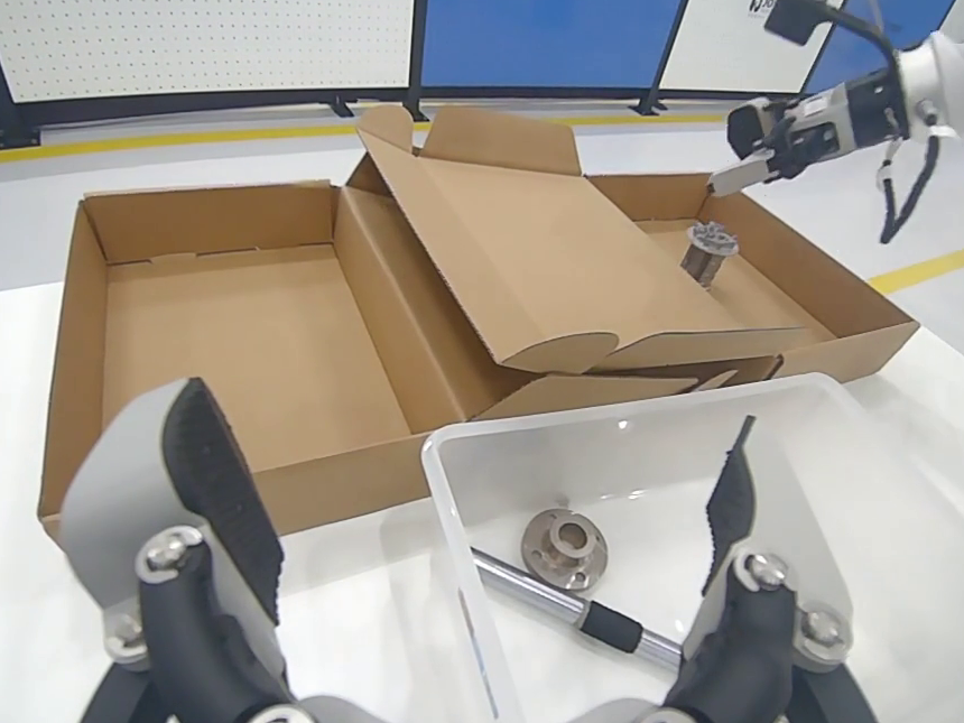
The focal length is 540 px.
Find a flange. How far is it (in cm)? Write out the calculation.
Pixel: (568, 543)
Edges: (524, 529), (604, 569)
Apparent size = sqrt((604 - 524)**2 + (569 - 529)**2) = 89 px
Physical size ~ 5.7 cm
Depth = focal length * physical size / apparent size = 540 * 5.7 / 89 = 34.6 cm
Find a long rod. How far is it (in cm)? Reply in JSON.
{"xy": [576, 615], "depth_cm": 32.4}
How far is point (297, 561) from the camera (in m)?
0.335
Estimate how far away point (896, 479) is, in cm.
32.5
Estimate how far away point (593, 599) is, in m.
0.341
